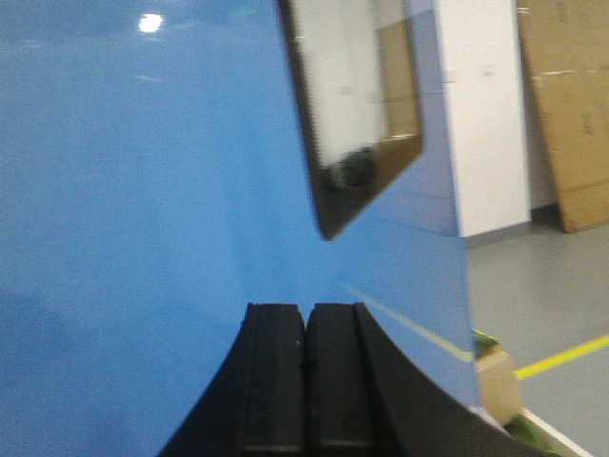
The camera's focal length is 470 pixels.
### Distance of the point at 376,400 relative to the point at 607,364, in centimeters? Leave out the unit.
247.4

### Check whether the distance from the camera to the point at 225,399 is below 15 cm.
Yes.

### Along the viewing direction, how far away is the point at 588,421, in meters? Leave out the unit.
1.766

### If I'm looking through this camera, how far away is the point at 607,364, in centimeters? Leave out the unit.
207.1

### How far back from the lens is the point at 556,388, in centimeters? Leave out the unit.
197.0

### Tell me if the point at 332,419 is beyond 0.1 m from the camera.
No.

